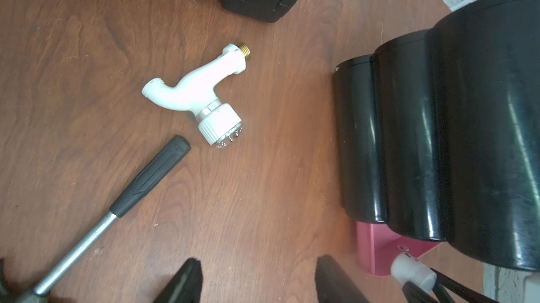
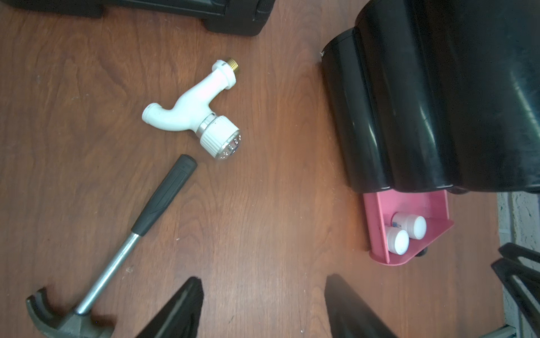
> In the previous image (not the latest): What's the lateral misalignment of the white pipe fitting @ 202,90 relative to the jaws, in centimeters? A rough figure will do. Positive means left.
5
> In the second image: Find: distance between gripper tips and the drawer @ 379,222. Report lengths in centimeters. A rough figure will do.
23
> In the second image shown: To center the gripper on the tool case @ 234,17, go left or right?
left
